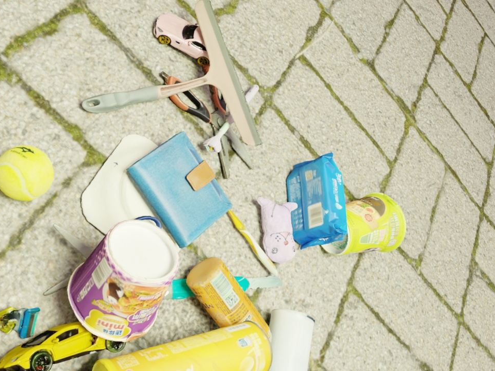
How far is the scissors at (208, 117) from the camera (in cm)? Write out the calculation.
Opposite edges: (178, 78), (224, 178)
True span across the view ≈ 18.1 cm
Apparent span = √((224 − 178)² + (178 − 78)²) = 110 px
Focal length ≈ 470 px
Distance from the camera = focal length × true span ÷ apparent span = 470 × 18.1 ÷ 110 = 77.3 cm
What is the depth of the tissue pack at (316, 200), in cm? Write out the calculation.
Opposite edges: (310, 160), (323, 244)
True span across the view ≈ 14.6 cm
Apparent span = √((323 − 310)² + (244 − 160)²) = 85 px
Distance from the camera = focal length × true span ÷ apparent span = 470 × 14.6 ÷ 85 = 80.7 cm
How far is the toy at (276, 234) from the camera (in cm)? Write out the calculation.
Opposite edges: (276, 203), (274, 262)
True span across the view ≈ 9.6 cm
Apparent span = √((276 − 274)² + (262 − 203)²) = 59 px
Distance from the camera = focal length × true span ÷ apparent span = 470 × 9.6 ÷ 59 = 76.5 cm
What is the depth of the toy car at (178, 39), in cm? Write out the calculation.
Opposite edges: (153, 29), (209, 60)
True span across the view ≈ 10.3 cm
Apparent span = √((209 − 153)² + (60 − 29)²) = 64 px
Distance from the camera = focal length × true span ÷ apparent span = 470 × 10.3 ÷ 64 = 75.6 cm
